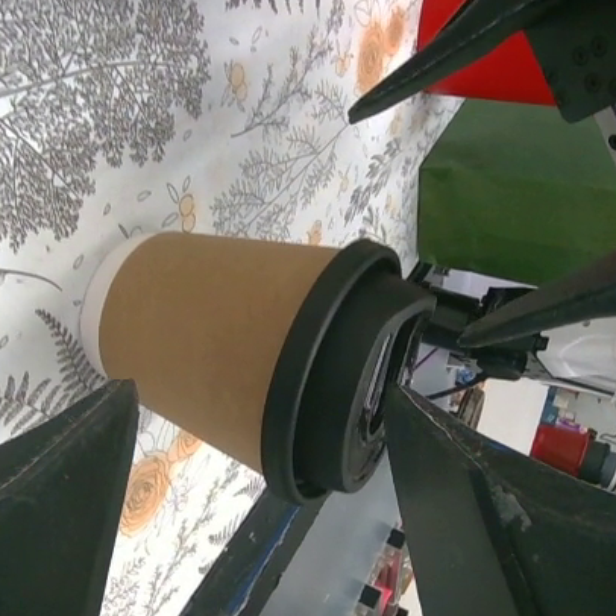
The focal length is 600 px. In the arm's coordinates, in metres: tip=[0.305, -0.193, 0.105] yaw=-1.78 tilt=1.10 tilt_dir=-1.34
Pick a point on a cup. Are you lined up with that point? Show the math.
Cup: at (266, 348)
Where the gripper would land if lowered vertically: (17, 316)
Offset right in the picture ≈ 0.017 m
Offset up in the picture ≈ 0.004 m
Picture right, in the arm's axes = (cos(yaw), sin(yaw)) = (cos(-1.78), sin(-1.78)) = (-0.208, -0.978)
Picture up, in the arm's axes = (-sin(yaw), cos(yaw)) = (0.978, -0.208)
Move = offset right × picture right + offset up × picture up = 0.017 × (-0.208, -0.978) + 0.004 × (0.978, -0.208) = (0.000, -0.017) m
Target = tip + move = (0.305, -0.193) + (0.000, -0.017) = (0.305, -0.210) m
Distance to move = √(0.000² + (-0.017)²) = 0.017 m
Lined up (within 0.02 m)? 0.017 < 0.02, so yes
